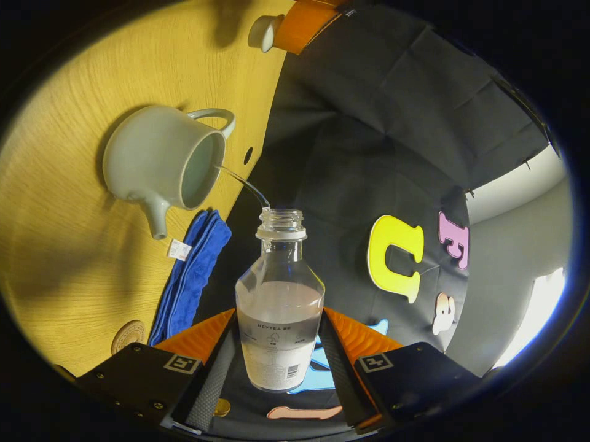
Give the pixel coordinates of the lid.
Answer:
(264,31)

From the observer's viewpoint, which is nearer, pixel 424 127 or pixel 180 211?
pixel 180 211

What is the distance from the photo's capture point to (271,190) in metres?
0.621

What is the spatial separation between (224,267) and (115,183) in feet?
1.517

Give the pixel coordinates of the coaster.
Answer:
[129, 334]

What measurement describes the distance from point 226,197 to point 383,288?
22.57 inches

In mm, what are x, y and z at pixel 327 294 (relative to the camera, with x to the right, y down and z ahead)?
(96, 238, 521)

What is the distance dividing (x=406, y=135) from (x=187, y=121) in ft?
2.814

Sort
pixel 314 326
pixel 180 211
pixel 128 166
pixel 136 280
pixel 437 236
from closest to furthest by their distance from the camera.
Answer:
pixel 128 166, pixel 314 326, pixel 136 280, pixel 180 211, pixel 437 236

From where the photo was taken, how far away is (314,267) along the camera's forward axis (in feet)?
1.794

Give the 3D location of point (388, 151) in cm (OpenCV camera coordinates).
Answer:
(37.8, -31.6, 68.1)

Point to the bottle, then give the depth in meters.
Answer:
[279, 307], 0.091 meters

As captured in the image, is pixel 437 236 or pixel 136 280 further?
pixel 437 236

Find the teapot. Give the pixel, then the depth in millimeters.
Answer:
(166, 156), 78 millimeters

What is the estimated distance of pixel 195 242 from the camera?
0.997 feet

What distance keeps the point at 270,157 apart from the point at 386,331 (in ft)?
2.547

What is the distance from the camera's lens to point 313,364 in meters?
0.415

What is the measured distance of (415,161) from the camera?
0.711m

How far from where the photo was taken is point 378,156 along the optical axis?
26.65 inches

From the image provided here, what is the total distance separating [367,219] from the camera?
0.649 m

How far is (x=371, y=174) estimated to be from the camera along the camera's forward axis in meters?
0.683
